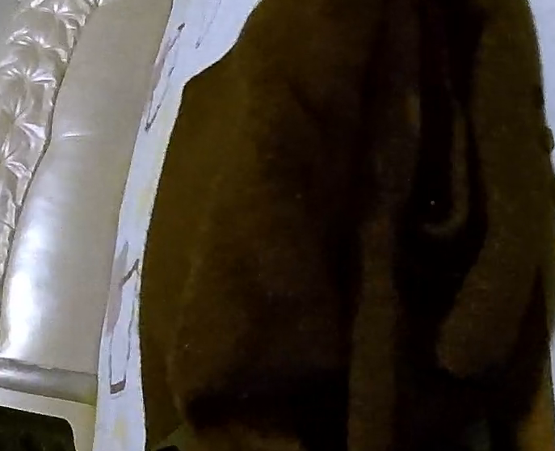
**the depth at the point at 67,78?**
135.3 centimetres

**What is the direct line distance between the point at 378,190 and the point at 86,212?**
118.4 centimetres

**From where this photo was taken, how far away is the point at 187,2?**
108.6 centimetres

